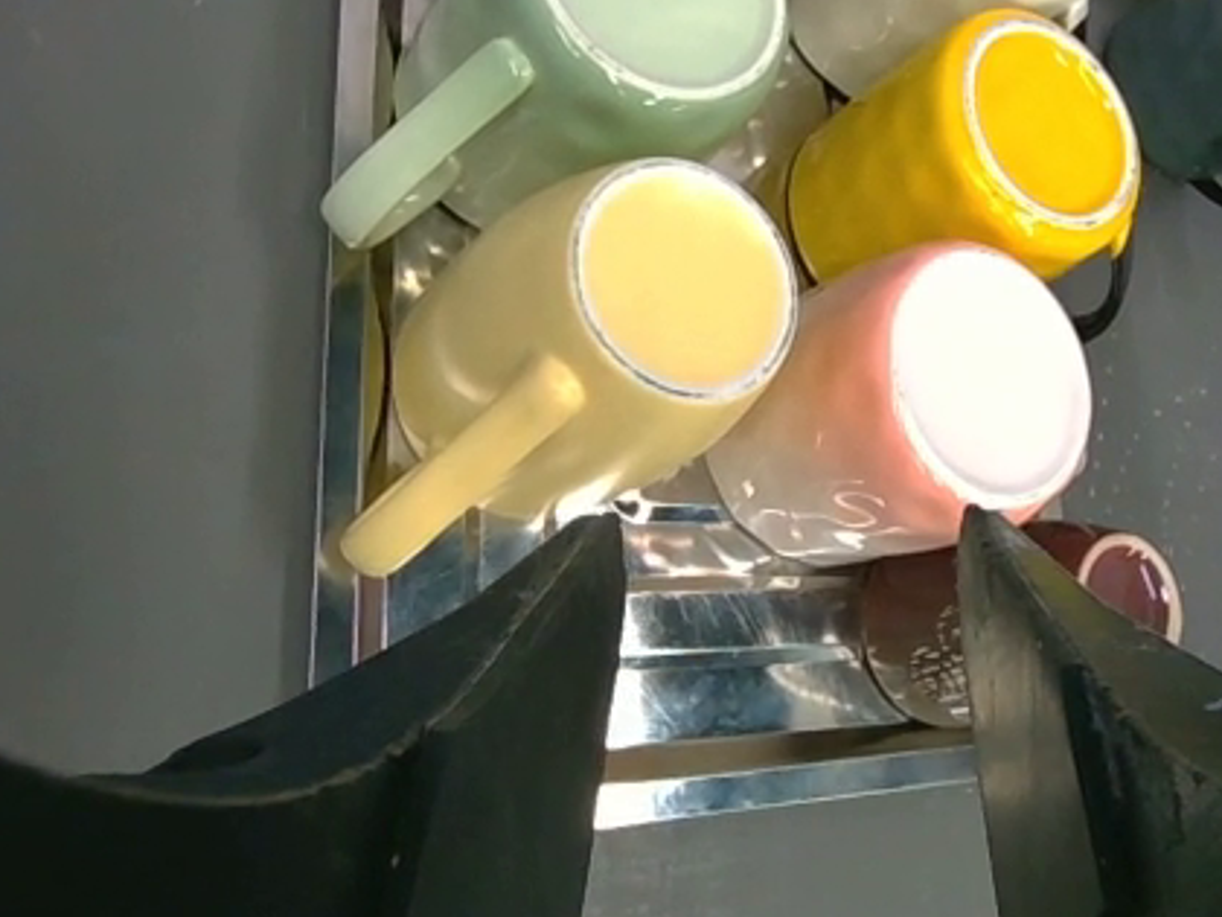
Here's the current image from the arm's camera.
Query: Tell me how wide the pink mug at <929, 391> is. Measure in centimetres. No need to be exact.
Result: 8 centimetres
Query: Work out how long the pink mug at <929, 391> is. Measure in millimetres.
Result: 115 millimetres
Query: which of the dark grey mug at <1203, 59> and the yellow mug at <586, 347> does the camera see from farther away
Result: the dark grey mug
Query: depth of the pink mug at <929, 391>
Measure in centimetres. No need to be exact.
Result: 29 centimetres
